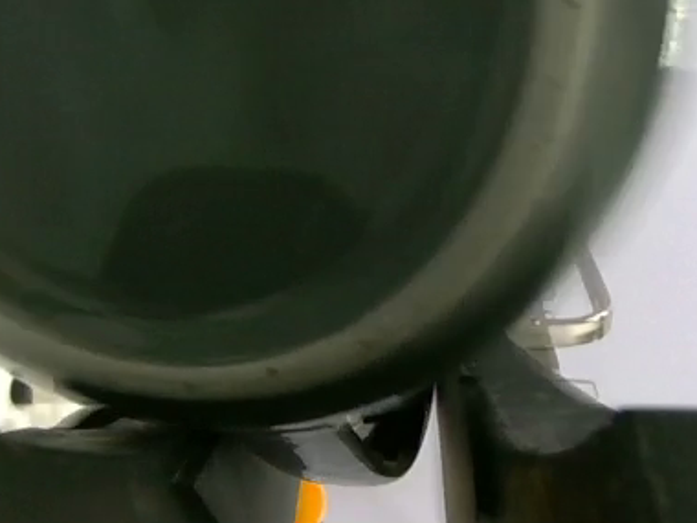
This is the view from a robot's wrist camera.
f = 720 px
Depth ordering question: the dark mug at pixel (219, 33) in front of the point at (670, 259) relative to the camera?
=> yep
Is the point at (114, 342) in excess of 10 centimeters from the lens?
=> nope
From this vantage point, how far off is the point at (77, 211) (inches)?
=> Depth: 2.4 inches.
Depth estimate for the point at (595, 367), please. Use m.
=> It's 0.873 meters away.
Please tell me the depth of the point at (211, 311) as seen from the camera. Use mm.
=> Roughly 63 millimeters.
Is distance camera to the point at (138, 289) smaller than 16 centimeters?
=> yep
